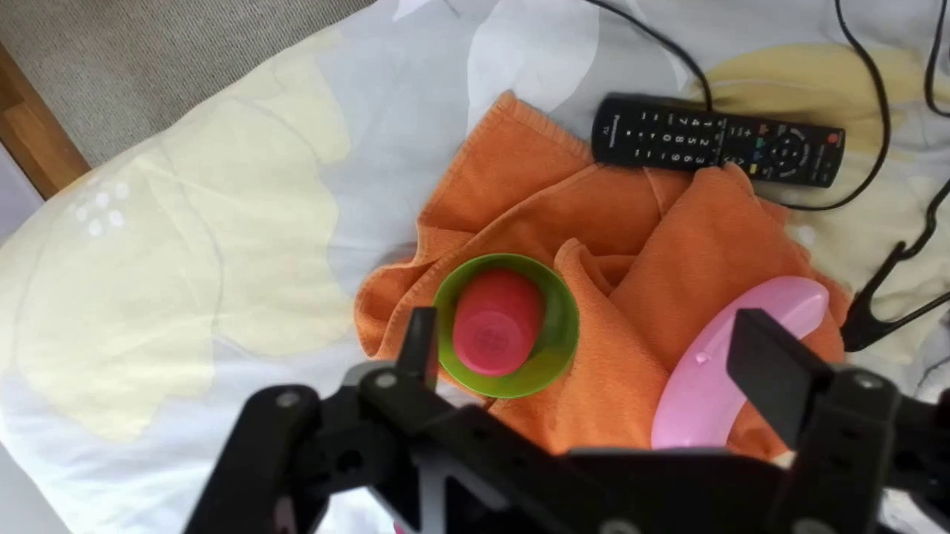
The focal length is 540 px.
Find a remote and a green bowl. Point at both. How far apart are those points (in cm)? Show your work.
Remote: pixel (716, 140), depth ≈ 44.5 cm
Green bowl: pixel (558, 357), depth ≈ 44.3 cm
Difference in the image plane ≈ 21.9 cm
Depth difference = 44.5 − 44.3 = 0.2 cm
Straight-line distance = √(difference in the image plane² + depth difference²) = √(21.9² + 0.2²) = 21.9 cm
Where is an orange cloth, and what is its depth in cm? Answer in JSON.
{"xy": [639, 244], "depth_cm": 46.5}
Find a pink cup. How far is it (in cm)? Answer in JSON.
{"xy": [495, 322], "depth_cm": 39.4}
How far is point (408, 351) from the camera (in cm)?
12.9
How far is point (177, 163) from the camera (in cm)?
43.8
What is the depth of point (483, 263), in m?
0.45
